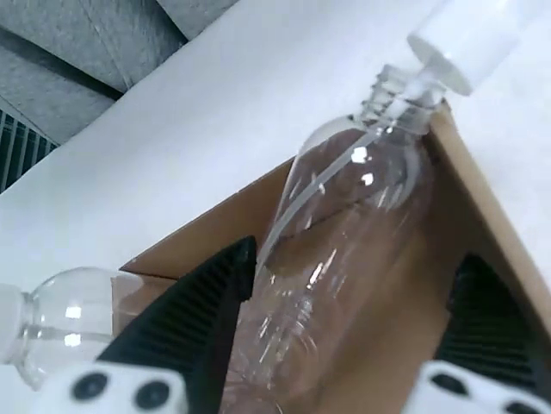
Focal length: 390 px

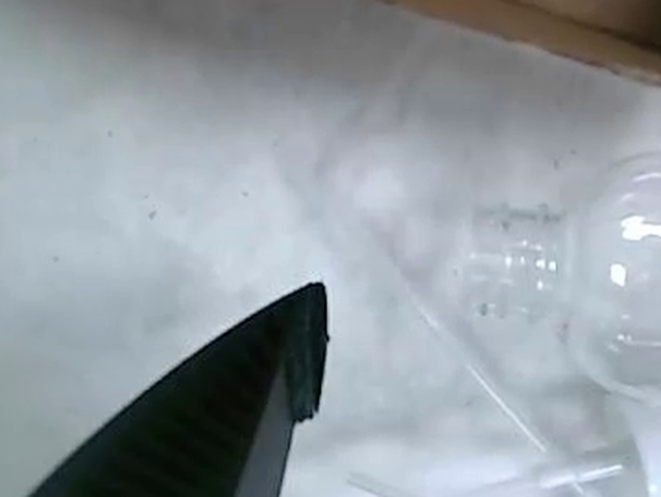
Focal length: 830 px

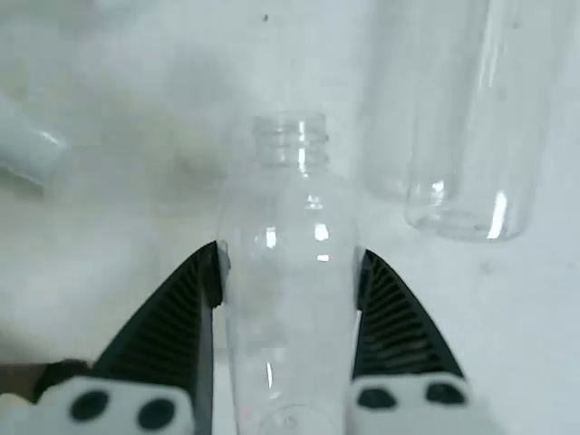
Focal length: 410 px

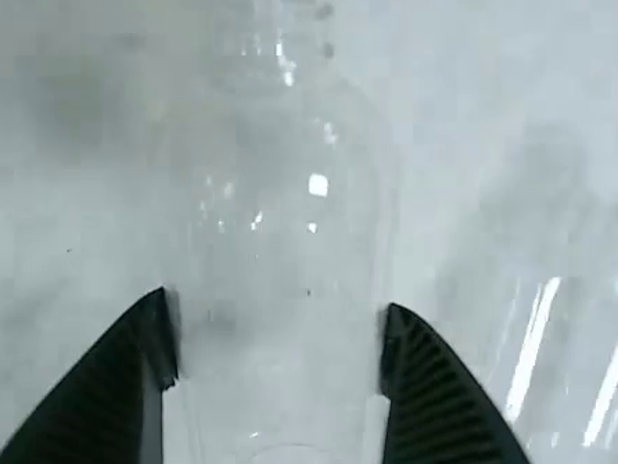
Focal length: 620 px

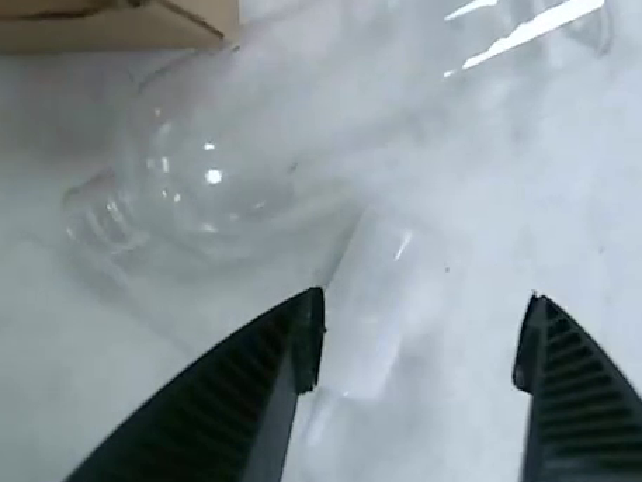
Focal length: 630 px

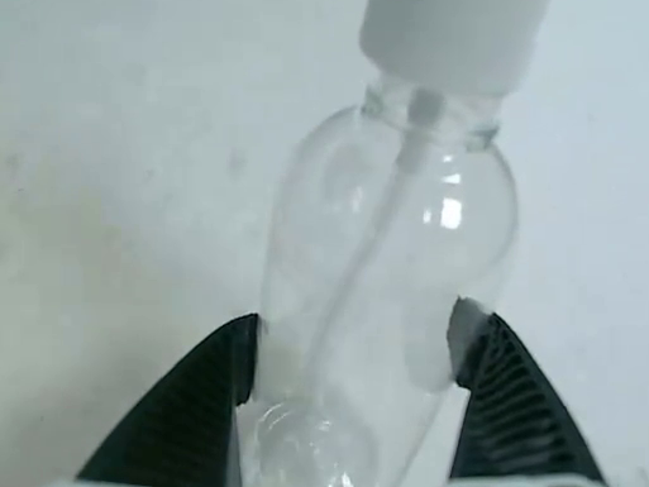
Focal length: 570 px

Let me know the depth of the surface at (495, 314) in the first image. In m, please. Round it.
0.10 metres

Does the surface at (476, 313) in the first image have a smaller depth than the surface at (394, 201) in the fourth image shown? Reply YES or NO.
YES

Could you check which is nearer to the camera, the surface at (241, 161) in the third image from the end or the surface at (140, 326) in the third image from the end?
The surface at (140, 326) in the third image from the end

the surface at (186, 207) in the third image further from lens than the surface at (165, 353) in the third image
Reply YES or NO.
YES

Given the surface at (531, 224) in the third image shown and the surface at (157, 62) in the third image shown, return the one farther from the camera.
The surface at (531, 224) in the third image shown

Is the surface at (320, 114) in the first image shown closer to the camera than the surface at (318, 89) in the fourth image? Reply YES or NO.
NO

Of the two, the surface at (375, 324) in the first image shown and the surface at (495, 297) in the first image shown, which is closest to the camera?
The surface at (495, 297) in the first image shown

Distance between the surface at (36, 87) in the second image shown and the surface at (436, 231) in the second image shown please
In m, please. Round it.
0.08 metres

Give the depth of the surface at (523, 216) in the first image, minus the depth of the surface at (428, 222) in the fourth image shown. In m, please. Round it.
-0.03 metres

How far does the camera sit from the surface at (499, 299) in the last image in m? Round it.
0.20 metres

